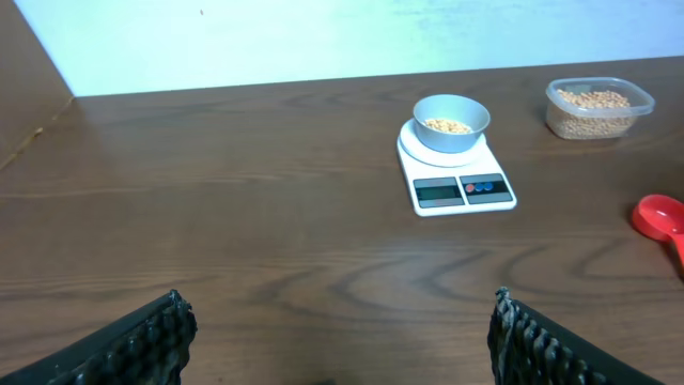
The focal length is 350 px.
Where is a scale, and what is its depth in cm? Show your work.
Pixel: (456, 182)
Opposite edges: (403, 169), (496, 161)
Apparent span = sqrt((496 - 403)^2 + (169 - 161)^2) = 93 px
Real span ≈ 15.2 cm
Distance from the camera = focal length * real span / apparent span = 350 * 15.2 / 93 = 57.2 cm
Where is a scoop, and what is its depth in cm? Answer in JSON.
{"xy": [658, 210], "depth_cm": 48.2}
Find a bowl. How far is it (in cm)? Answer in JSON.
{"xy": [452, 107], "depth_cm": 60.6}
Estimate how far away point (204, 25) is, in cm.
73.8
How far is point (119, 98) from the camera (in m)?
0.811
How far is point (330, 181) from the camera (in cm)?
58.0
